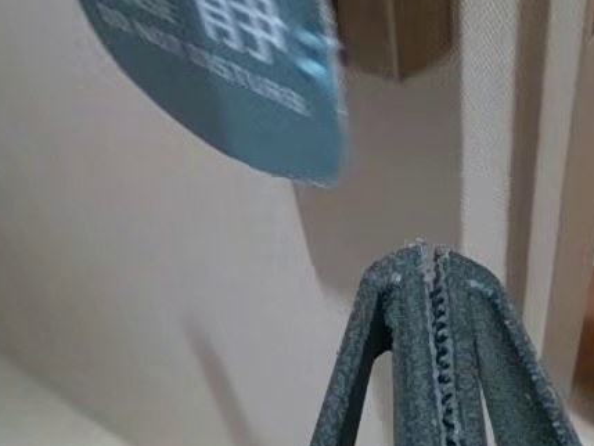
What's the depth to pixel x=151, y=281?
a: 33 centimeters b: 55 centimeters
b

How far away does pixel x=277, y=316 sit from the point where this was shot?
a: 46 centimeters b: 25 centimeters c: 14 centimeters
a

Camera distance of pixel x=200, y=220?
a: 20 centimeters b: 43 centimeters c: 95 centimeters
b

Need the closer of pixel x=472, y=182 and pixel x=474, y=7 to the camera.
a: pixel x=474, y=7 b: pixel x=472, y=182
a

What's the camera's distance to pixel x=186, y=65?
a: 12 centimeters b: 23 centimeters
b

